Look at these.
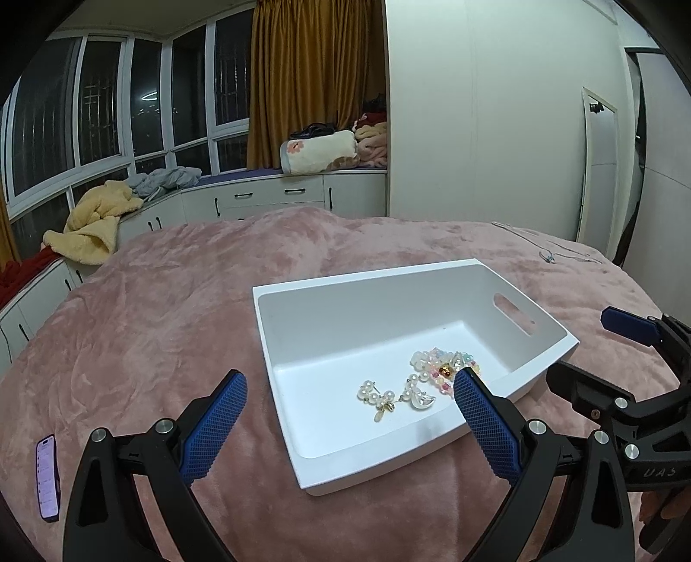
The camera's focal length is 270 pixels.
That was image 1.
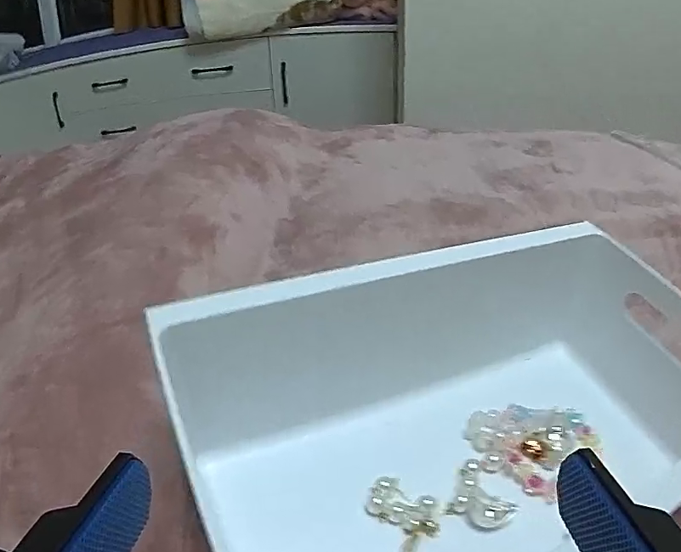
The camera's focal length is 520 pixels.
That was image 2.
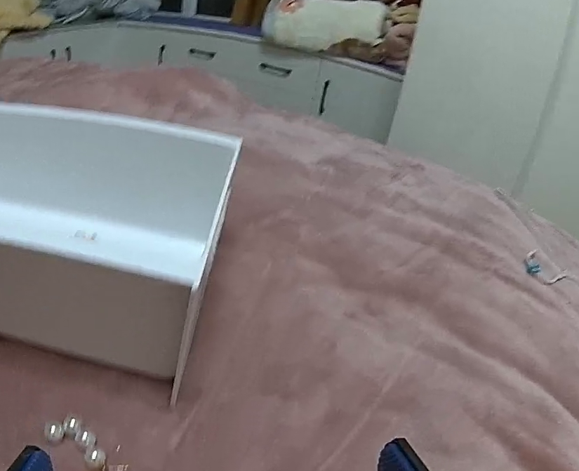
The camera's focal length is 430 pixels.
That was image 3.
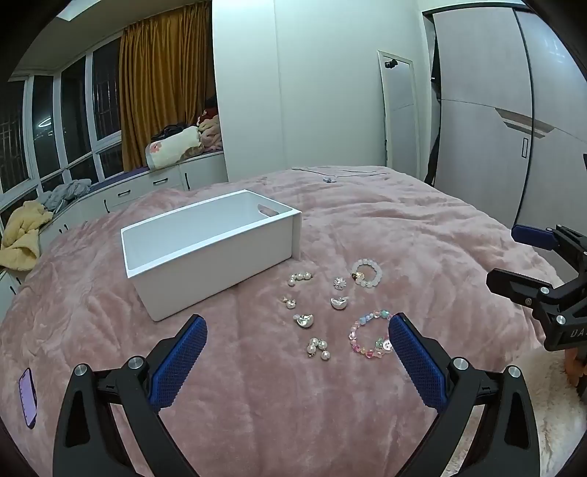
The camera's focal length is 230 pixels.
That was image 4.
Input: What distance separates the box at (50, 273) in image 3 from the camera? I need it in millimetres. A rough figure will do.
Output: 196mm
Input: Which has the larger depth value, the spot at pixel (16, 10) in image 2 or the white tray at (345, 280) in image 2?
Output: the spot at pixel (16, 10) in image 2
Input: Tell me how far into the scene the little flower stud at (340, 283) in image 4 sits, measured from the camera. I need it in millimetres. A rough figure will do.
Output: 363mm
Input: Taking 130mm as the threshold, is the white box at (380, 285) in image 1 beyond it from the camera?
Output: yep
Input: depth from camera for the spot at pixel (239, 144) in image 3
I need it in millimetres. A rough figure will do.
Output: 333mm
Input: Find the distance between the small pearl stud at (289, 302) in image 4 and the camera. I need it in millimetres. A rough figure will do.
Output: 333mm
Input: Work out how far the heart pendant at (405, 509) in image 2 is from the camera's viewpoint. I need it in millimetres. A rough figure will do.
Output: 255mm
